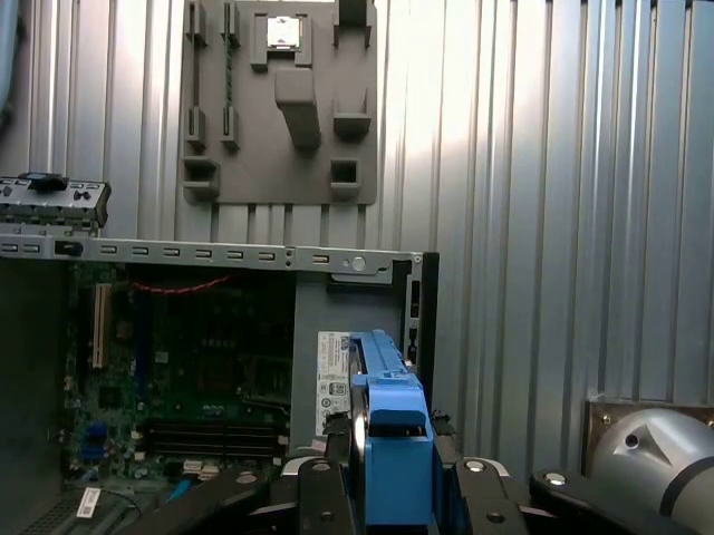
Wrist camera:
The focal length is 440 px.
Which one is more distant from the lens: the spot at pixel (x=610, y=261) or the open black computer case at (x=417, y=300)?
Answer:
The spot at pixel (x=610, y=261).
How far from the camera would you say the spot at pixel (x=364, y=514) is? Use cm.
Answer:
13.1 cm.
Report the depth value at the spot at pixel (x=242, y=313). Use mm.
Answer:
459 mm.
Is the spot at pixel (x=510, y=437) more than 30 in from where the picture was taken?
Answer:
No.
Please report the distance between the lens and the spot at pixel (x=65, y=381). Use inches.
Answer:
17.9 in.
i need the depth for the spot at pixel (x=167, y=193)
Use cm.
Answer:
47.7 cm.
